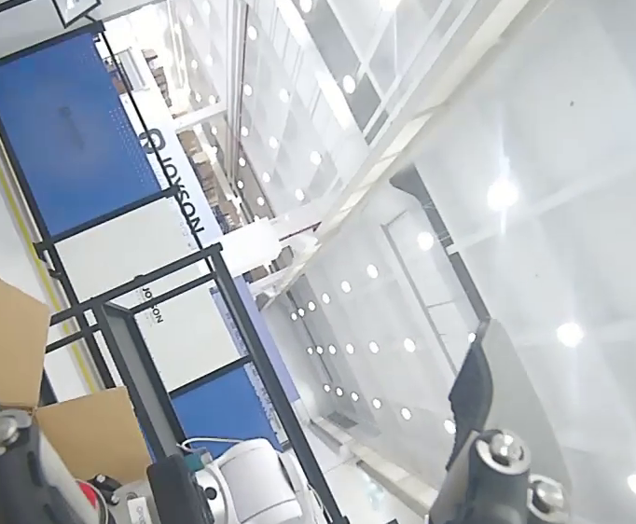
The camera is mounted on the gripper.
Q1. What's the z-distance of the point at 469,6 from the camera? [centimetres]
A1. 464 cm

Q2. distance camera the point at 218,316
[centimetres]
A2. 324 cm

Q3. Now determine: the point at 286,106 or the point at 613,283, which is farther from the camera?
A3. The point at 286,106

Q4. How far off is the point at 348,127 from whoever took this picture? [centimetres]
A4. 579 cm

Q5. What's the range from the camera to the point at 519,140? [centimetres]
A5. 496 cm

